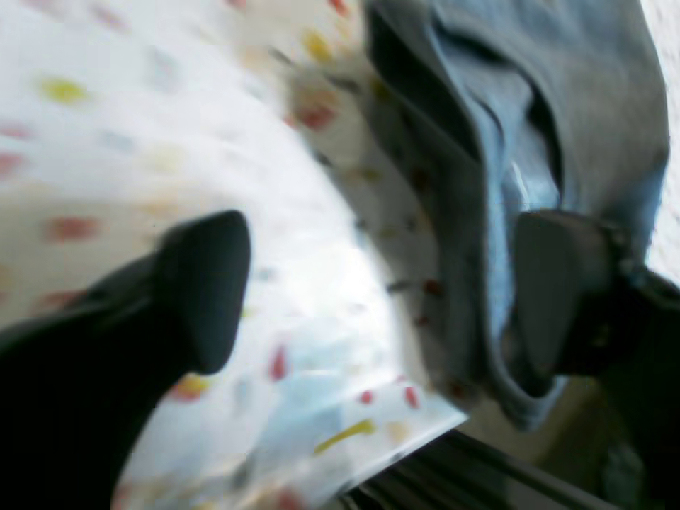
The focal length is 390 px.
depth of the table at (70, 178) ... 5.3 inches
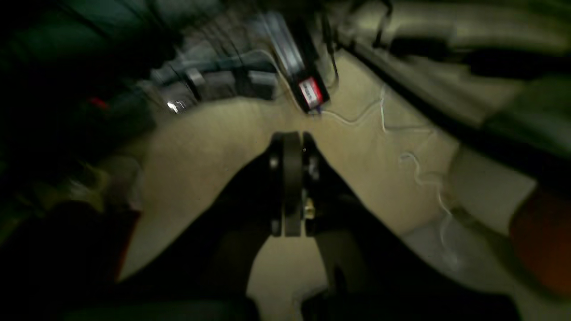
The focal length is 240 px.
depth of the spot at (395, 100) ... 39.9 inches
